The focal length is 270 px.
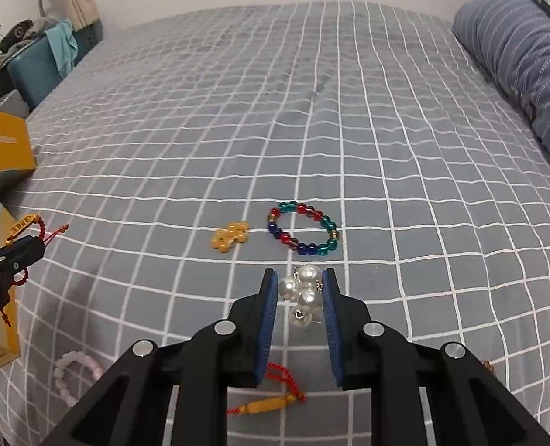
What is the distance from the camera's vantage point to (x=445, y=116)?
0.368 meters

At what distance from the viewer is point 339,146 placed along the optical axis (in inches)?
13.10

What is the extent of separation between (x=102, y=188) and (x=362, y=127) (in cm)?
38.3

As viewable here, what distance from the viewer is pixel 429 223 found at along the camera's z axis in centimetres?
24.3

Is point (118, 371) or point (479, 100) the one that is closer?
point (118, 371)

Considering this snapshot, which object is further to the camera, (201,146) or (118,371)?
(201,146)

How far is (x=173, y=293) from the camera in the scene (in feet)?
0.732

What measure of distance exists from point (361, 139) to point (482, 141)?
0.218 meters

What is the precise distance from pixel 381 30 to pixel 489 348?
2.675 feet

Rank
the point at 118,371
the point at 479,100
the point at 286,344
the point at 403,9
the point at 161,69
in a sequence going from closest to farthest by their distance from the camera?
1. the point at 118,371
2. the point at 286,344
3. the point at 479,100
4. the point at 161,69
5. the point at 403,9

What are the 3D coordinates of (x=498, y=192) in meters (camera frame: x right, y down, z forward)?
(0.286, -0.037, 0.256)

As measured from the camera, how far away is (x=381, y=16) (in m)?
0.624

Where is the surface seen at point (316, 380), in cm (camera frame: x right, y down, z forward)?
(2.8, 11.8, 17.4)

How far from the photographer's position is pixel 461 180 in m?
0.276

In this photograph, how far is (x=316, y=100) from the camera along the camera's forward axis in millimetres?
413

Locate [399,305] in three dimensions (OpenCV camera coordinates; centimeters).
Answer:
(10.2, 7.1, 20.0)

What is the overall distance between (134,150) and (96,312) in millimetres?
258

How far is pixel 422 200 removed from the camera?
26.3 cm

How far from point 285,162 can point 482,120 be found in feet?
1.279

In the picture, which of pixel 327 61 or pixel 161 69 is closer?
pixel 327 61

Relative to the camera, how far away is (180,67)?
573mm

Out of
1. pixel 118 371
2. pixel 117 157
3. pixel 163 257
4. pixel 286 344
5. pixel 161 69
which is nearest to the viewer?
pixel 118 371

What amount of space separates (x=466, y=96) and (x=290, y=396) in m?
0.609
